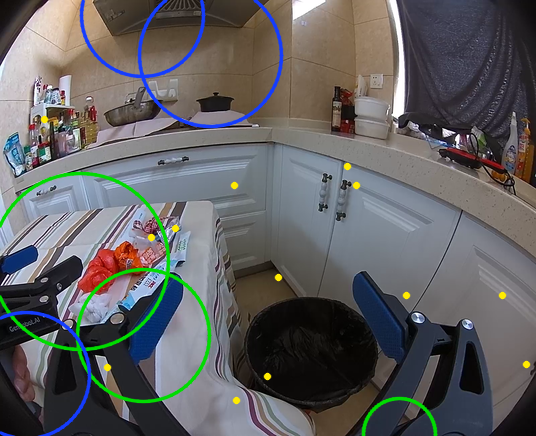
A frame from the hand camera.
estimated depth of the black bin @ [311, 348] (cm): 44
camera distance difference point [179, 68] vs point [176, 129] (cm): 25
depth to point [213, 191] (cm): 82
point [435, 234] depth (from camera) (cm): 32
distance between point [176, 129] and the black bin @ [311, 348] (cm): 85
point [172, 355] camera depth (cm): 16
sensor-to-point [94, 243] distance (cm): 32
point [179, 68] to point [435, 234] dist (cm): 142
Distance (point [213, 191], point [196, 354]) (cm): 71
